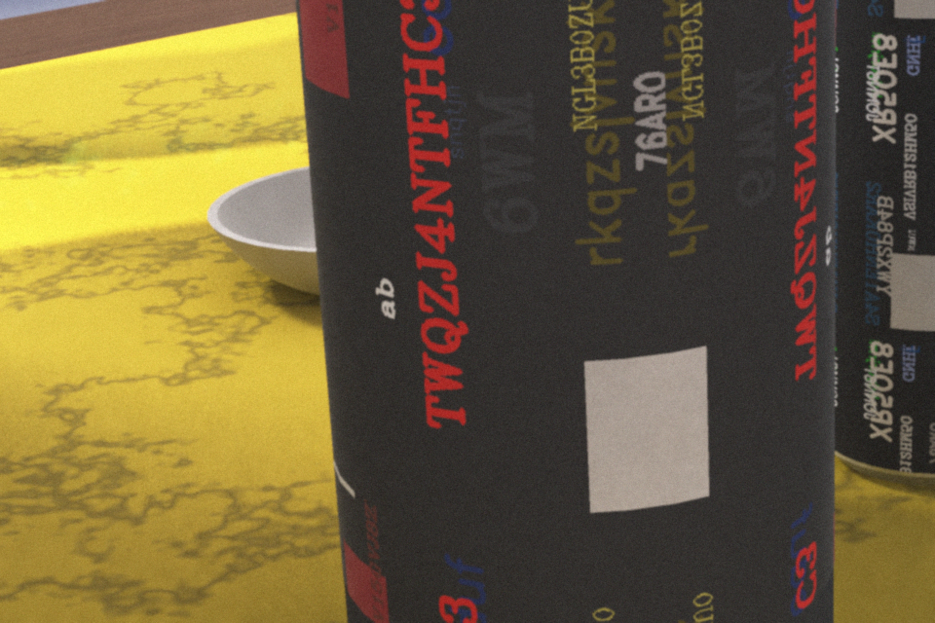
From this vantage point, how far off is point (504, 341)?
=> 32.9 centimetres
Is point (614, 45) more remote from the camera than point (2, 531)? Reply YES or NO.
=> NO
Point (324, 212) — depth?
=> 34.9 centimetres
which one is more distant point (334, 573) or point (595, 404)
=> point (334, 573)
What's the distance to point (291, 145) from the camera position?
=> 81.8 centimetres
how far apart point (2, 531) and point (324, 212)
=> 19.0 centimetres
